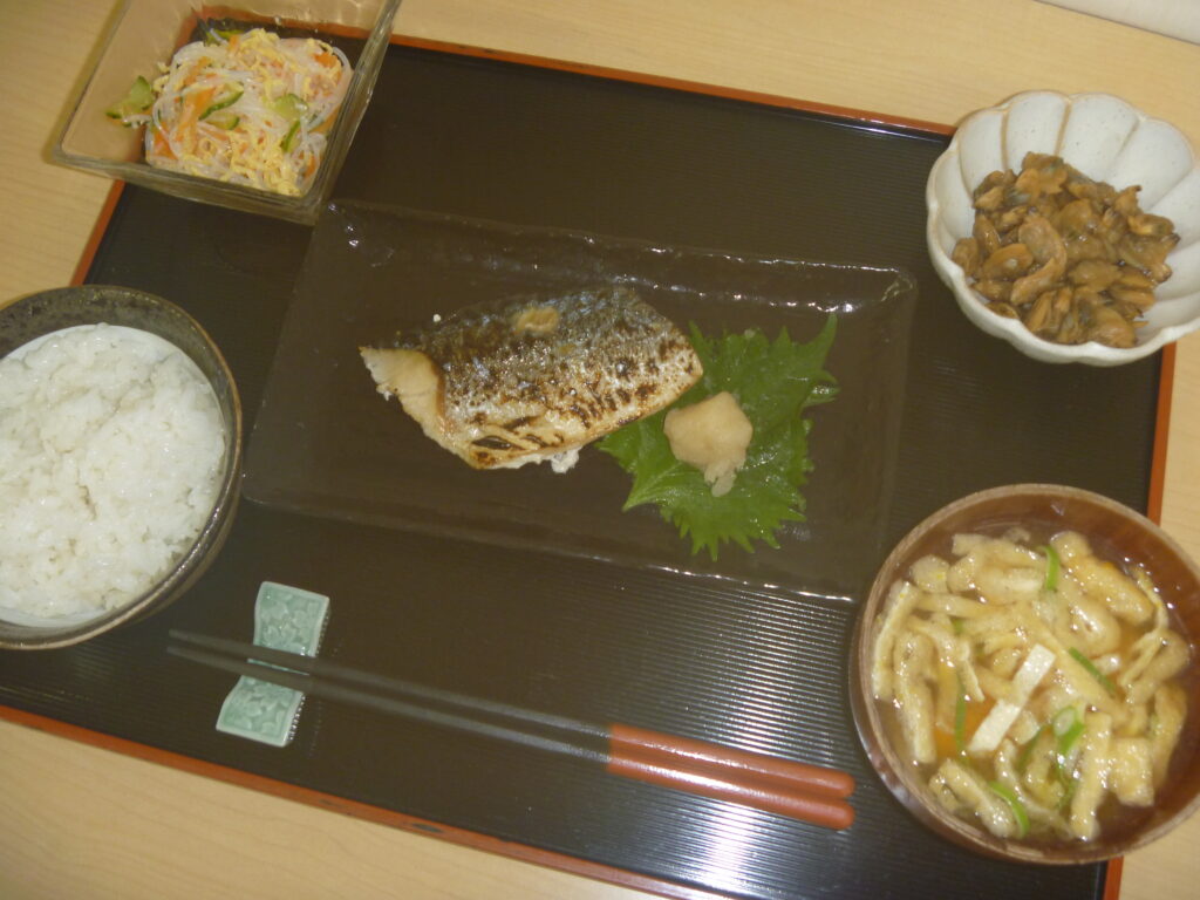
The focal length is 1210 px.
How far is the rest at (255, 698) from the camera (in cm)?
40.2
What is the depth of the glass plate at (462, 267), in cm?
42.2
